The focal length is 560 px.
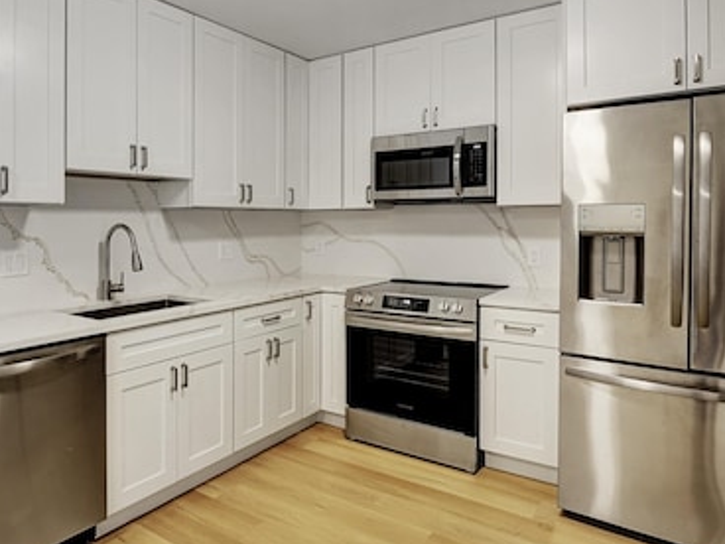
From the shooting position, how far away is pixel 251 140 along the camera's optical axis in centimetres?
332

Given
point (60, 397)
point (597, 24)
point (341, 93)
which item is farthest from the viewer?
point (341, 93)

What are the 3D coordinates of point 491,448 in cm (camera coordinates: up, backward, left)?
(-90, -315, -64)

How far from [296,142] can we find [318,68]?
1.82 ft

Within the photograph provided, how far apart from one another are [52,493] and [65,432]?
0.72 feet

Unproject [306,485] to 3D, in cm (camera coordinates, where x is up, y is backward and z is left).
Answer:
(-106, -288, 30)

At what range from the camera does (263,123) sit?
341 cm

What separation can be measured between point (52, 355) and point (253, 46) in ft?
7.34

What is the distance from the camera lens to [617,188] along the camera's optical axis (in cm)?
254

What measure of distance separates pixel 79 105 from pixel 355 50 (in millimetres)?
1946

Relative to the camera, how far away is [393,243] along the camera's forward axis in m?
3.96

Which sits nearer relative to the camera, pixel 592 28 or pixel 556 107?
pixel 592 28

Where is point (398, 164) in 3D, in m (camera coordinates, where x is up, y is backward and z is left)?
(0.67, -3.46, -0.20)

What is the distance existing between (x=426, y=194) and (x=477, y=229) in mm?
489

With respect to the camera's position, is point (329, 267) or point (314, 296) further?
point (329, 267)

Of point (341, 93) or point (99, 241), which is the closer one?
point (99, 241)

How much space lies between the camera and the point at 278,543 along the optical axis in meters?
2.38

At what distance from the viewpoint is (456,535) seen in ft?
8.42

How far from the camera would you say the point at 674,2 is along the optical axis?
96.8 inches

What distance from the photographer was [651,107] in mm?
2459

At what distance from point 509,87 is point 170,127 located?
1863mm

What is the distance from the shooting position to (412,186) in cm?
342

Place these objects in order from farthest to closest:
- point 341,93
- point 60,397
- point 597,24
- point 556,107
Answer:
point 341,93, point 556,107, point 597,24, point 60,397
